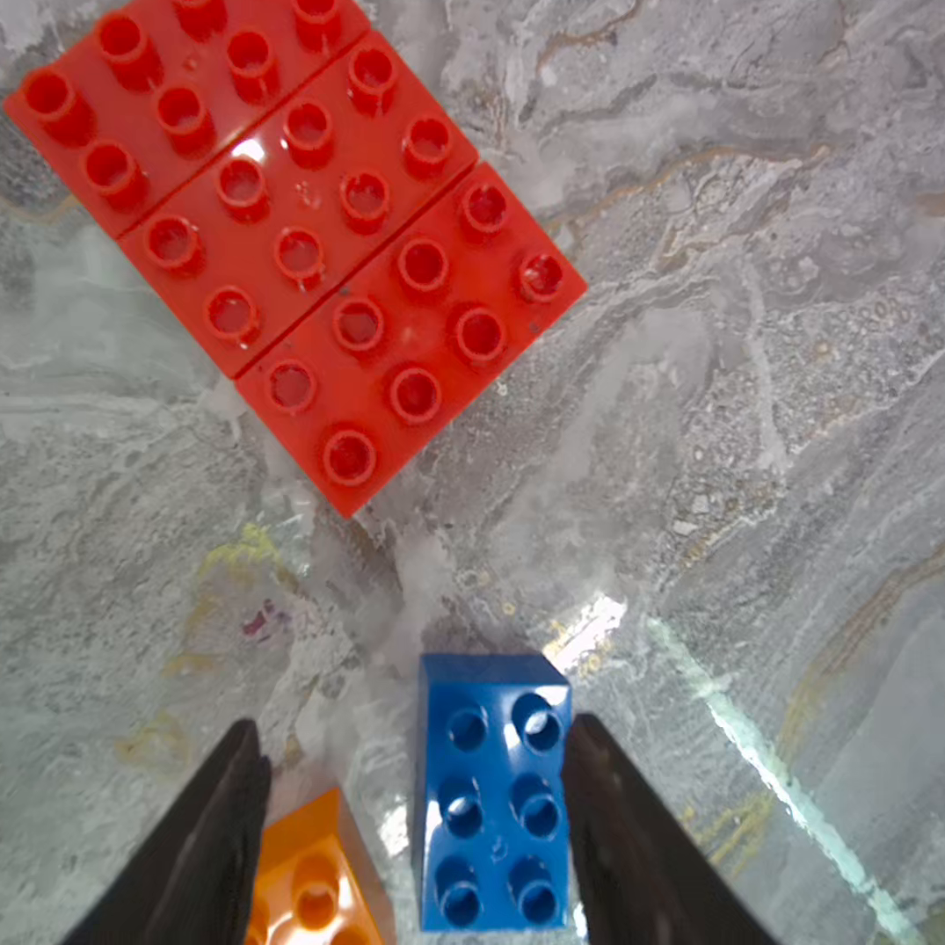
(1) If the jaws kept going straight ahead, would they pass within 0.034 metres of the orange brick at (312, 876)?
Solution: no
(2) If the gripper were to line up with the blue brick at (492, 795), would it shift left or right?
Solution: I'd say right.
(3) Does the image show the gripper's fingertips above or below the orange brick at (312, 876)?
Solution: The gripper's fingertips appear above the orange brick at (312, 876) in the image.
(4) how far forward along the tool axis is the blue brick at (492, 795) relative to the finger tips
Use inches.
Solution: Something like 0.7 inches.
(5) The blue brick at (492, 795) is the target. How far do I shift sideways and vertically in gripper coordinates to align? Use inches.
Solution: You'd move 0.6 inches to the right and 1.6 inches down.
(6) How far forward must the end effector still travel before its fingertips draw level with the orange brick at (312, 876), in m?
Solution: It's 0.007 metres.
